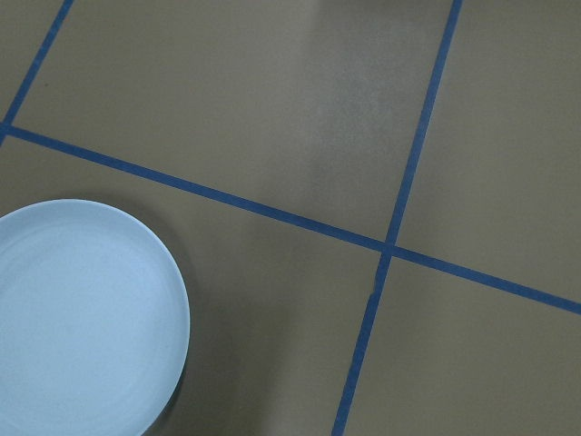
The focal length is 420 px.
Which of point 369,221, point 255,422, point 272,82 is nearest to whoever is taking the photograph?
point 255,422

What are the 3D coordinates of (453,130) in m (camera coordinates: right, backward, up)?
(0.165, -0.429, 0.088)

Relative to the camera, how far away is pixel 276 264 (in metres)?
0.40

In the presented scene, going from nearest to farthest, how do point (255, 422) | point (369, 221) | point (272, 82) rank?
point (255, 422) < point (369, 221) < point (272, 82)

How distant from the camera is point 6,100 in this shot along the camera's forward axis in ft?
1.41

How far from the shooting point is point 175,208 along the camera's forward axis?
16.06 inches

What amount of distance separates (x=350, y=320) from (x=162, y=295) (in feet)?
0.57

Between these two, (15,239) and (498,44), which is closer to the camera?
(15,239)

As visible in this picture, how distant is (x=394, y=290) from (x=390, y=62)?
23.8 centimetres

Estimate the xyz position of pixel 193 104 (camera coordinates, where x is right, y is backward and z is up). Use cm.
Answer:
(-10.0, -43.1, 11.6)

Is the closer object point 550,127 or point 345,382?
point 345,382

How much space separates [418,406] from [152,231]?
29.3 cm

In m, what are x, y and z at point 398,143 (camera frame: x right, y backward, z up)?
(0.108, -0.425, 0.073)

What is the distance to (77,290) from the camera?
386 millimetres

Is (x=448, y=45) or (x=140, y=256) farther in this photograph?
(x=448, y=45)

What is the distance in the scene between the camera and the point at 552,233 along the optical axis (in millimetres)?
407

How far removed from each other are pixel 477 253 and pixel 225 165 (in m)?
0.26

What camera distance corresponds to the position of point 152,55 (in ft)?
1.45

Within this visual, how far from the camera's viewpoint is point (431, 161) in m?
0.42

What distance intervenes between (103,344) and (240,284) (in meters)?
0.13

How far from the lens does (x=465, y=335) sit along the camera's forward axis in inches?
15.20

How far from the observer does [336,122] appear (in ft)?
1.41

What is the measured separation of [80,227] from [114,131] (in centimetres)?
10.3
